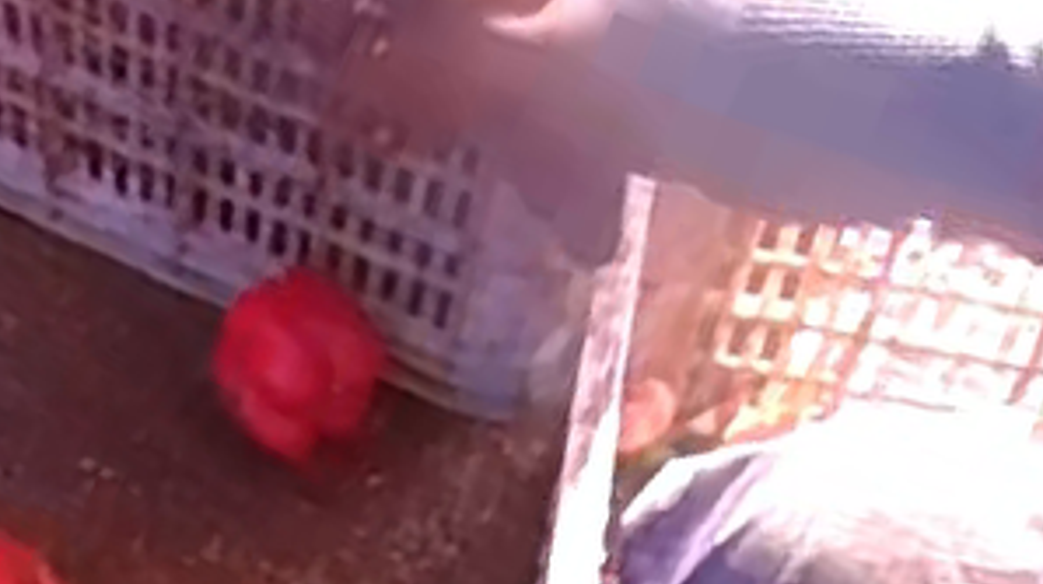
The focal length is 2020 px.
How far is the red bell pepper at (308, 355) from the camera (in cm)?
105.6
